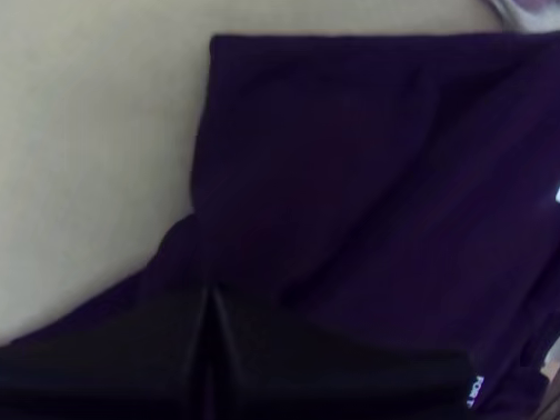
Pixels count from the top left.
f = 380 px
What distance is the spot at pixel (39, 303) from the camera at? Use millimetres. ~152 mm
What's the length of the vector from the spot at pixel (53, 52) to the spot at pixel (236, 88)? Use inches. ~4.0 in
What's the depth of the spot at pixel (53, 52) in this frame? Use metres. ~0.162 m
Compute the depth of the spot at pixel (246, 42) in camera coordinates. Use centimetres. ~20.7 cm
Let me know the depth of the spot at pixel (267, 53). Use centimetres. ~21.1 cm
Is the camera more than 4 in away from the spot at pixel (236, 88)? Yes
